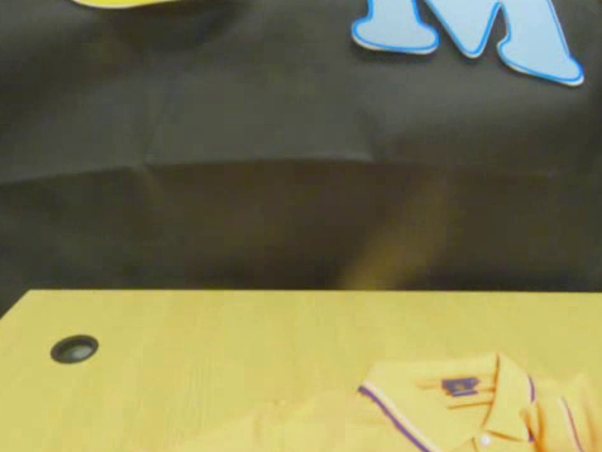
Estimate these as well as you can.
What's the depth to the spot at pixel <347, 184>? Give it in cm.
Around 55.3 cm.

For this image, determine the depth of the spot at pixel <218, 203>. Give it in cm.
Around 53.6 cm.

How far does the spot at pixel <347, 184> sit from the spot at pixel <245, 210>? Give it in cm.
Around 14.4 cm.

Which is at less depth: the spot at pixel <325, 429> or the spot at pixel <325, 63>?
The spot at pixel <325, 429>.

